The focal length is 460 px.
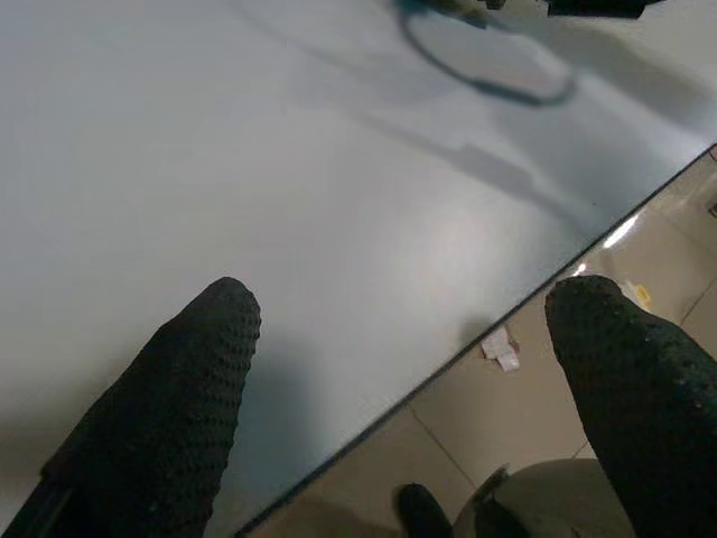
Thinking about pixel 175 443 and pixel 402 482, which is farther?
pixel 402 482

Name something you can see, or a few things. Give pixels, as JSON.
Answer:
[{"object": "tiled floor", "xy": [539, 415]}]

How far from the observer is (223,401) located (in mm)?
73

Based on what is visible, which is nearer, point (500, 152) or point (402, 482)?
point (500, 152)

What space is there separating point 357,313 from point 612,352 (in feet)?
0.271

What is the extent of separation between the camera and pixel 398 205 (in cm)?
18.0

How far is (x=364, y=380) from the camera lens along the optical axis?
13.1cm

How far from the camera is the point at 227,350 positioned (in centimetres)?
7.9

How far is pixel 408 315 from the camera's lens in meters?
0.154

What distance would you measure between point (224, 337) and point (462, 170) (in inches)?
5.75

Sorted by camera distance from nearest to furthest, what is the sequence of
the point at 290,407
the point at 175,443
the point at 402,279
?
1. the point at 175,443
2. the point at 290,407
3. the point at 402,279

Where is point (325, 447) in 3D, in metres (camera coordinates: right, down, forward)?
(-0.010, 0.048, 0.120)

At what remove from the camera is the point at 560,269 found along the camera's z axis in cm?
17.4

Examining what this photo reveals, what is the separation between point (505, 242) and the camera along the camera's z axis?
18.3cm

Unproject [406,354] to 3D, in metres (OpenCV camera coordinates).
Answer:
(0.014, 0.028, 0.143)

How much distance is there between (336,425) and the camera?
12.3 cm

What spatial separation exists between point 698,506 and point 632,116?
0.822 feet

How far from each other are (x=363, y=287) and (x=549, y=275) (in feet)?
0.239
